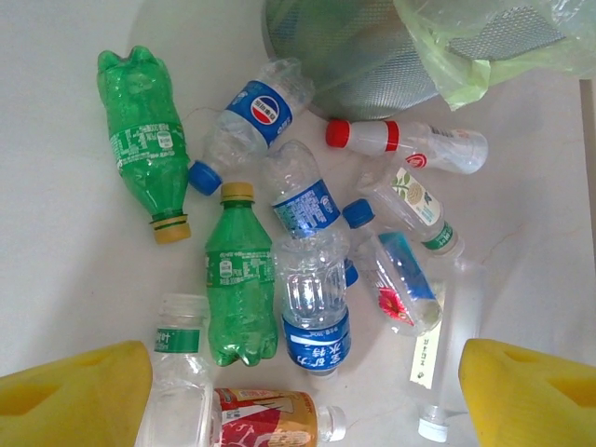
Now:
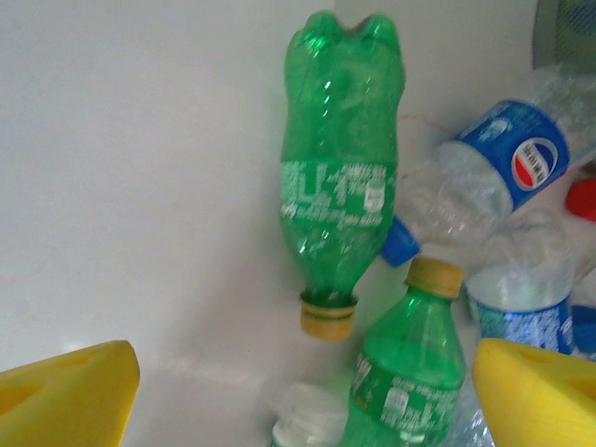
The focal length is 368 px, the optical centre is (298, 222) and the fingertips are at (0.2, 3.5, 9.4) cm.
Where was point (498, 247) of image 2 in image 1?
[266, 164]
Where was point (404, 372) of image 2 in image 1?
[226, 249]
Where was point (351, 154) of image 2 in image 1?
[142, 120]
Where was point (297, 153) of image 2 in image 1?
[113, 129]
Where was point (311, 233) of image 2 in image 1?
[135, 172]
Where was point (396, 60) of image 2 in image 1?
[157, 68]
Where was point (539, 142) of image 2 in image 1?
[263, 97]
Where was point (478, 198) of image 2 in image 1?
[239, 136]
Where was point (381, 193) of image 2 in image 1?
[169, 138]
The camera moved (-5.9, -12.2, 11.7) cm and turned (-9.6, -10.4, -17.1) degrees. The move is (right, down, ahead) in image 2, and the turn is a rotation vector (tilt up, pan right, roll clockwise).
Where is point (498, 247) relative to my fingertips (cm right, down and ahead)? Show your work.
Same point in image 1: (266, 164)
Lens distortion: small
Without the rotation = (266, 164) rotated by (9.6, 10.4, 17.1) degrees = (361, 102)
Disparity in y = 102 - 247 = -145 px
Pixels from centre = 102 - 222 = -120 px
Depth = (focal length * move down - pixels from centre * move ahead) / disparity = (368 * (-12.2) - (-120) * 11.7) / (-145) = (-4489.6 - (-1404)) / (-145) = -3085.6 / (-145) = 21.3 cm
Right of the camera = (x - centre x) * depth / focal length = (498 - 298) * 21.3 / 368 = 11.6 cm
Down from the camera = (y - centre y) * depth / focal length = (247 - 222) * 21.3 / 368 = 1.4 cm
Offset = (right, down, depth) - fingertips = (11.6, 1.4, 21.3) - (0.2, 3.5, 9.4) = (11.4, -2.1, 11.9) cm
Is that point where the fingertips would close? no
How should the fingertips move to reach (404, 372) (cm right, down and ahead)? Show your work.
Same point in image 1: (226, 249)
Lens distortion: small
Without the rotation = (226, 249) rotated by (9.6, 10.4, 17.1) degrees = (297, 176)
Disparity in y = 176 - 372 = -196 px
Pixels from centre = 176 - 222 = -46 px
Depth = (focal length * move down - pixels from centre * move ahead) / disparity = (368 * (-12.2) - (-46) * 11.7) / (-196) = (-4489.6 - (-538.2)) / (-196) = -3951.4 / (-196) = 20.2 cm
Right of the camera = (x - centre x) * depth / focal length = (404 - 298) * 20.2 / 368 = 5.8 cm
Down from the camera = (y - centre y) * depth / focal length = (372 - 222) * 20.2 / 368 = 8.2 cm
Offset = (right, down, depth) - fingertips = (5.8, 8.2, 20.2) - (0.2, 3.5, 9.4) = (5.6, 4.7, 10.8) cm
Is that point where the fingertips would close? no
